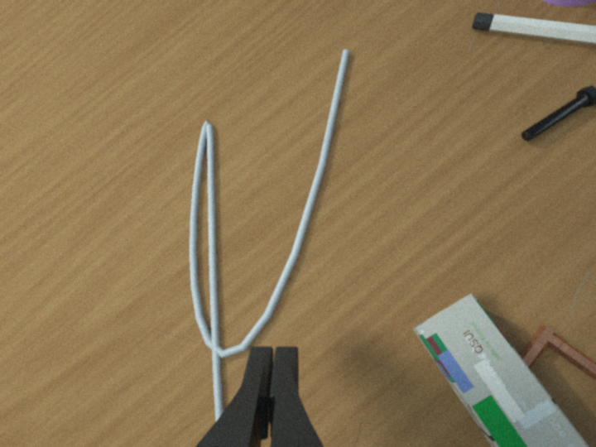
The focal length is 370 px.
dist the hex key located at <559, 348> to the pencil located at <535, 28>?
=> About 16.9cm.
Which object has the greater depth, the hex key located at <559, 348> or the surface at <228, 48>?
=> The surface at <228, 48>.
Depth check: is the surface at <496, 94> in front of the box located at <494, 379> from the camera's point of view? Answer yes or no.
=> No.
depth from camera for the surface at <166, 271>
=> About 21.9cm.
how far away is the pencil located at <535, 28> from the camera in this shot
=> About 20.5cm.
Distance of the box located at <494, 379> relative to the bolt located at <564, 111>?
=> About 13.8cm.
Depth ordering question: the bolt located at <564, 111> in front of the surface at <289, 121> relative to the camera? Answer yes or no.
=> Yes.
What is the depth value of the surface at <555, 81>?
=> About 20.1cm.
